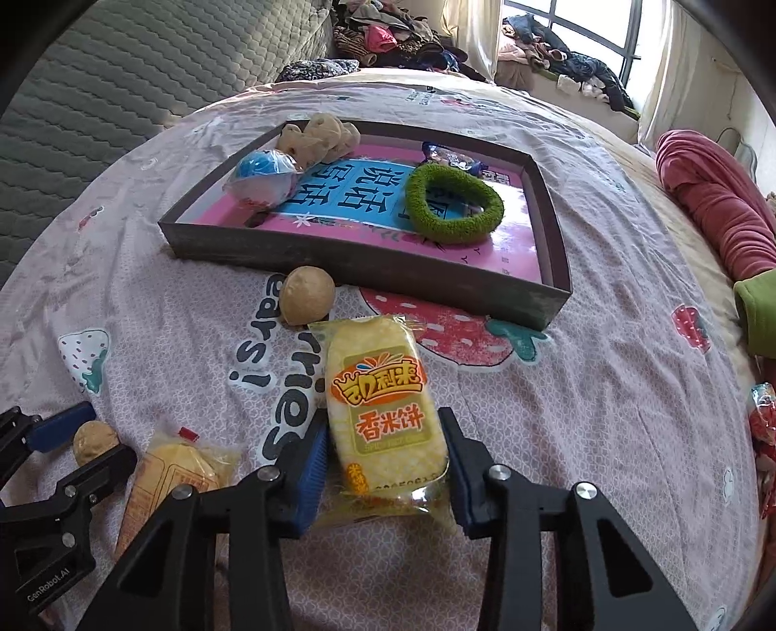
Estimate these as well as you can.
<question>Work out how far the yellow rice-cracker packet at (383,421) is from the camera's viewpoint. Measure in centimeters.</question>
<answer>I'd estimate 10.0 cm.</answer>
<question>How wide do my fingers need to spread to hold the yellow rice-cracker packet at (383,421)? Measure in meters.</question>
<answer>About 0.037 m across.</answer>
